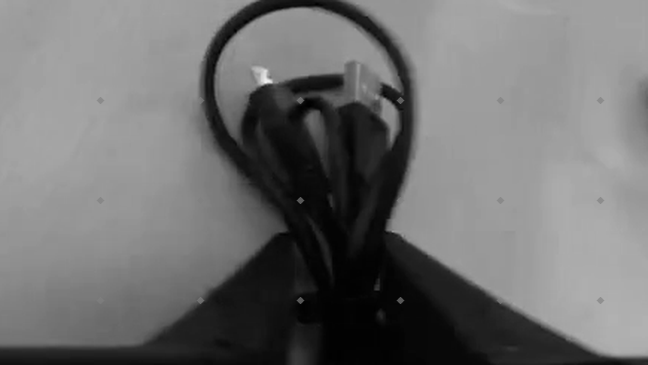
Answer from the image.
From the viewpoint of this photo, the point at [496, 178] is 14.6 cm away.
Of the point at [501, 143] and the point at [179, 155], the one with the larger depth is the point at [501, 143].
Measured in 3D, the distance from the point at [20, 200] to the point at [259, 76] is 6.3 cm.
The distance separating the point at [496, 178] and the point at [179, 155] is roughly 9.1 cm.
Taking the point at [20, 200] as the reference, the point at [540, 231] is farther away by 4.8 cm.
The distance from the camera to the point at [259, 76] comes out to 12.4 cm.
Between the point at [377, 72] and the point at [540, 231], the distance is 6.6 cm.
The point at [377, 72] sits 14.3 cm from the camera.
